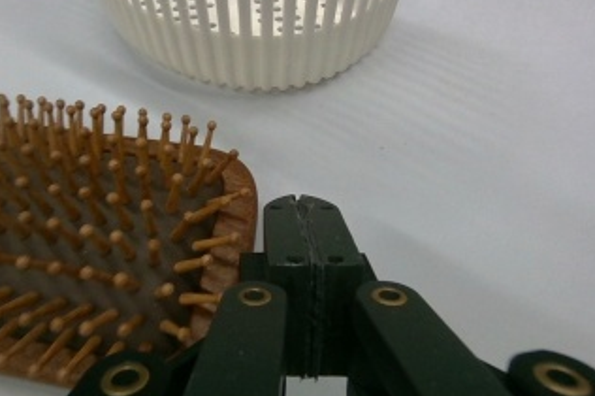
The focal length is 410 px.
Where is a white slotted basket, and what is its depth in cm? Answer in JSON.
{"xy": [264, 34], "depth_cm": 14.9}
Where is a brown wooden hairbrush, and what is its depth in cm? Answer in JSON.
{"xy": [59, 231], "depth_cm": 10.3}
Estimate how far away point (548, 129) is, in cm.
16.6
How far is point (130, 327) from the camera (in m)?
0.096
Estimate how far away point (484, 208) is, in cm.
14.6
